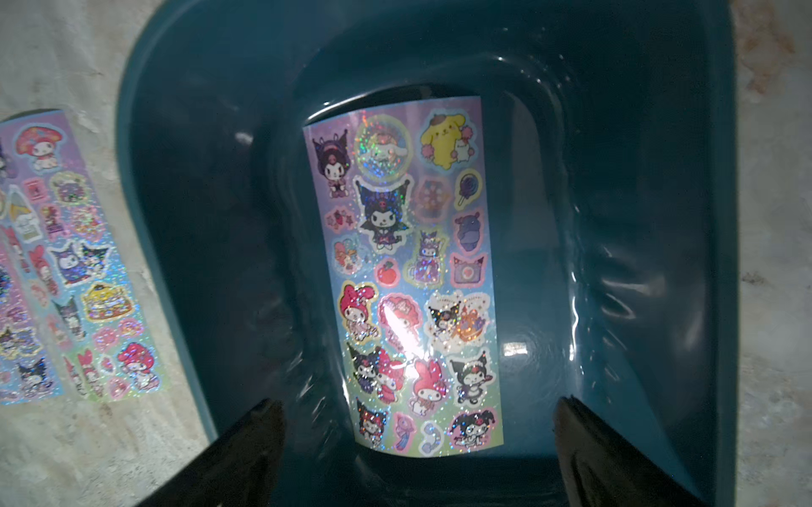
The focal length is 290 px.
Prompt: How much jaw opening does the sticker sheet @ (x=399, y=157) require in centimetres? Format: JSON
Response: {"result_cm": 8.2}

Prompt: How long is the sticker sheet @ (x=399, y=157) from one end to the other in centimetres? Format: JSON
Response: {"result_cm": 17.3}

